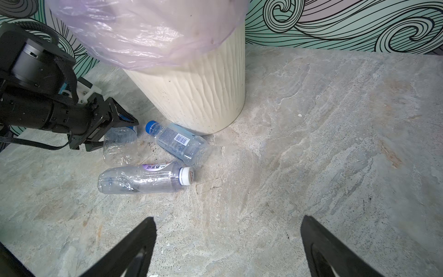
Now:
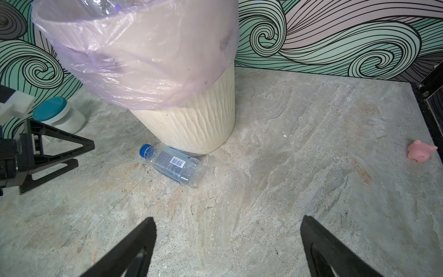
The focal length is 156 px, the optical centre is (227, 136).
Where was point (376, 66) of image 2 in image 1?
[411, 38]
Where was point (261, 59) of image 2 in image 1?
[275, 36]
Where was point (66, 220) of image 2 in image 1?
[74, 194]
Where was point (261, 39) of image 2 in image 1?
[275, 12]
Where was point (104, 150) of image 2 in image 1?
hidden
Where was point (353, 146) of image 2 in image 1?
[380, 126]
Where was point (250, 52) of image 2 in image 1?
[263, 28]
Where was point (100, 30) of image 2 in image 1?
out of view
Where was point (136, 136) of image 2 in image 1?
[142, 115]
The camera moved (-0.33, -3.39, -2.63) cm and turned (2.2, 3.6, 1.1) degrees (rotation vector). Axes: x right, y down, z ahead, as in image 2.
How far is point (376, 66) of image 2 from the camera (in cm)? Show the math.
Match in image 1: (411, 38)
Lens distortion: small, but non-square pixels can throw off triangulation
Depth by eye: about 47.3 cm
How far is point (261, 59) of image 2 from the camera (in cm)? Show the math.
Match in image 1: (275, 36)
Lens distortion: small, but non-square pixels can throw off triangulation
Depth by eye: about 56.6 cm
